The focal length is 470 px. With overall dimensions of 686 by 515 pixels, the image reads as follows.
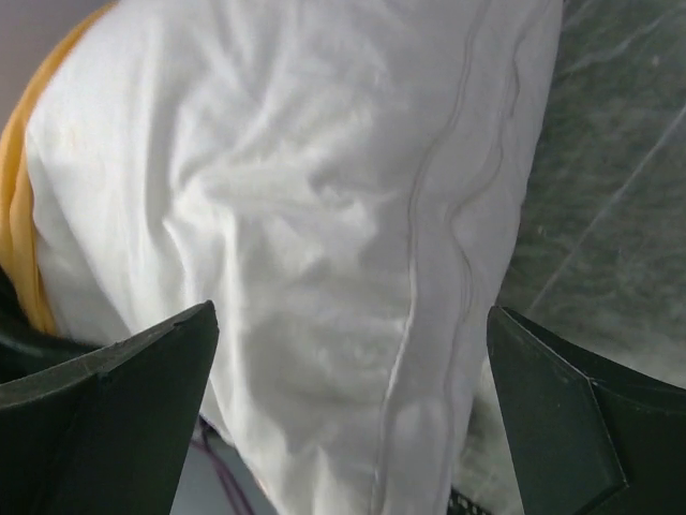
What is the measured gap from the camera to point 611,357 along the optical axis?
0.301 meters

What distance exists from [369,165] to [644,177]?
0.220 metres

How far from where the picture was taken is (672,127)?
0.281 meters

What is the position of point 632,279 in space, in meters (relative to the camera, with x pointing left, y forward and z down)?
(-0.191, 0.294, 0.014)

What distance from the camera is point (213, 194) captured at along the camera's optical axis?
0.649 feet

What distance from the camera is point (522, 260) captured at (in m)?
0.348

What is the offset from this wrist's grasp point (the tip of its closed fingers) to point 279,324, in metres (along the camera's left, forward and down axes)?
(0.027, 0.026, 0.007)

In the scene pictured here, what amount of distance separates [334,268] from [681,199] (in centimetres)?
24.1

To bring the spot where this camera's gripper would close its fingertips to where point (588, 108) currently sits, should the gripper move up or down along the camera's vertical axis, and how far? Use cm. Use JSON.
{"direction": "up", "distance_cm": 12.3}

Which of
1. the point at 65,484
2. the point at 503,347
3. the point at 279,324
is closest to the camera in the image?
the point at 65,484

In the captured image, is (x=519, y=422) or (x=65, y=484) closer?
(x=65, y=484)

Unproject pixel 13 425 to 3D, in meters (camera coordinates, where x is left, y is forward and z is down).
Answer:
(0.046, 0.067, 0.023)

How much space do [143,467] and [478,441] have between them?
0.323m

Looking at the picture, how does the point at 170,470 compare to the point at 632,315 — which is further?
the point at 632,315

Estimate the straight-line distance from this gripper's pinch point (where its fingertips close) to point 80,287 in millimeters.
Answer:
210

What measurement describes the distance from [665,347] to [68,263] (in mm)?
369

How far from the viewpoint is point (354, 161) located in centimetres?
17.7

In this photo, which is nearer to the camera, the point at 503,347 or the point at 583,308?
the point at 503,347

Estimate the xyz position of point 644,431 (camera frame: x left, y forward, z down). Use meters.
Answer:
(-0.042, 0.062, 0.024)

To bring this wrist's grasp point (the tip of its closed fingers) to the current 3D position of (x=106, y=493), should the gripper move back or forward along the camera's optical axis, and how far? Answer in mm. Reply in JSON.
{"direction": "back", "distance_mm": 60}

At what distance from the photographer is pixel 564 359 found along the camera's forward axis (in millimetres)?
91

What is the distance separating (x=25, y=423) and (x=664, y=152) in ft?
1.124

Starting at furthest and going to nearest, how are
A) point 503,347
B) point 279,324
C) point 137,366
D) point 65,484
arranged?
point 279,324, point 503,347, point 137,366, point 65,484

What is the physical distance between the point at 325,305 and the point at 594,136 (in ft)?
0.824

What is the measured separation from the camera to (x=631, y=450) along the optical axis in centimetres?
6.5

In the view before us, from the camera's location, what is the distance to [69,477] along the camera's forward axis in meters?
0.079

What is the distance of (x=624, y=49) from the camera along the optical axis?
0.301m
